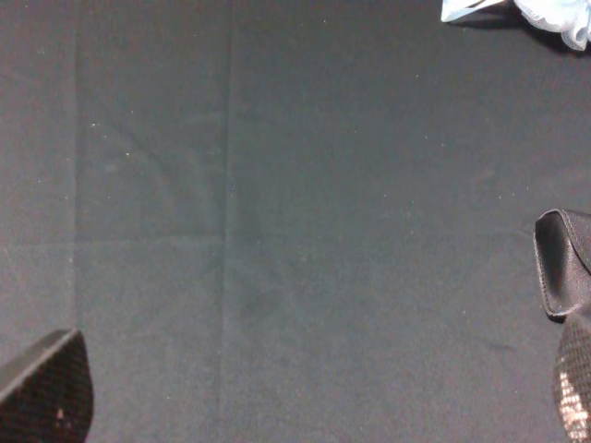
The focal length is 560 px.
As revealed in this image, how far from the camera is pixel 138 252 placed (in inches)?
15.35

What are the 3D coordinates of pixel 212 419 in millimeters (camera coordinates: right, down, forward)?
(-53, 116, 337)

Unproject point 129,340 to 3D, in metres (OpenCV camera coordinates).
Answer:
(-0.109, 0.073, 0.359)

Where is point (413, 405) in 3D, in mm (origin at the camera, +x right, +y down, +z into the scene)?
(69, 111, 346)

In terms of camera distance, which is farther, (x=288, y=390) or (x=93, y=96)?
(x=93, y=96)

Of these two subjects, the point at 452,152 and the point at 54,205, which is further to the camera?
the point at 452,152

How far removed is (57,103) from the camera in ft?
1.486

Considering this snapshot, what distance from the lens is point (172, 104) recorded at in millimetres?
458

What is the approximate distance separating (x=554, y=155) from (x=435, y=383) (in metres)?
0.216

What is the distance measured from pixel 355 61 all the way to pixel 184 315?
0.268 metres

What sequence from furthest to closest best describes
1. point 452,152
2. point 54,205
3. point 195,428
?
point 452,152, point 54,205, point 195,428

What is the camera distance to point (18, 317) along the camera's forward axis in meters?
0.363

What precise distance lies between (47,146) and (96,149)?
3.7 cm

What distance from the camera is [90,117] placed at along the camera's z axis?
1.468 ft

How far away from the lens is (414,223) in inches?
16.22

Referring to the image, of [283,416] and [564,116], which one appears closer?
[283,416]

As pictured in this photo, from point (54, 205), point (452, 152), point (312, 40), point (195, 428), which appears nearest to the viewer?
point (195, 428)

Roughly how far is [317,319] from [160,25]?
30.7 cm

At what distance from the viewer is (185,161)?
430mm

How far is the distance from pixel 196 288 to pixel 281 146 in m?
0.135

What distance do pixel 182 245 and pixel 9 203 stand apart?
0.129 meters

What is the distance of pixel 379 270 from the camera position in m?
0.391

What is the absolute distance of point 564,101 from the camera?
47.8cm
